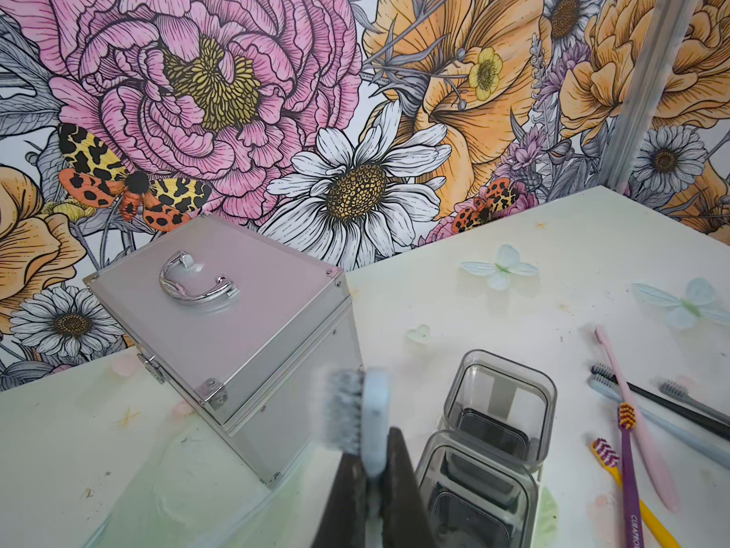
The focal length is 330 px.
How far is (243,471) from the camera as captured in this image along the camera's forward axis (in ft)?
1.173

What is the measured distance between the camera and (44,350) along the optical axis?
490mm

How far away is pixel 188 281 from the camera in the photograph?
337 millimetres

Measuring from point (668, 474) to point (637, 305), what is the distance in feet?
0.725

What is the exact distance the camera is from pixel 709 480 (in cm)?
29.3

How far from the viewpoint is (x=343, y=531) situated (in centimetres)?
6.3

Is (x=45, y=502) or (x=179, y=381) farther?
(x=45, y=502)

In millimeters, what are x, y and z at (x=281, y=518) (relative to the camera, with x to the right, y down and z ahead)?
(-79, 220, 321)

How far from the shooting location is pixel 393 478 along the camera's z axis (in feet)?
0.249

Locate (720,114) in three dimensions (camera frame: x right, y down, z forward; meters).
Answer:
(0.582, -0.243, 0.510)

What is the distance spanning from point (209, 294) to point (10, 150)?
273 mm

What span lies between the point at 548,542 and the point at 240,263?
14.79 inches

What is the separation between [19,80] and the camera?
32.9 centimetres

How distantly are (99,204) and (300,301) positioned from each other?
0.993ft

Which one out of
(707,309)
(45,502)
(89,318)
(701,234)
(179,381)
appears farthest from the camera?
(701,234)

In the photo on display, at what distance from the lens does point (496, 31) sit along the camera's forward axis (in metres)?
0.457

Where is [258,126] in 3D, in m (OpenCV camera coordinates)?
(-0.135, -0.177, 0.421)

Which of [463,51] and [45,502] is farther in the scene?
[463,51]

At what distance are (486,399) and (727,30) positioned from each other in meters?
0.651

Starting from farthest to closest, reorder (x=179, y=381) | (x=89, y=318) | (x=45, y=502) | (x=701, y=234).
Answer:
(x=701, y=234) → (x=89, y=318) → (x=45, y=502) → (x=179, y=381)

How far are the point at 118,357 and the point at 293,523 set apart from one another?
36.7cm

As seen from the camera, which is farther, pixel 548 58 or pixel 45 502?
pixel 548 58

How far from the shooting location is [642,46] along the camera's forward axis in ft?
1.824
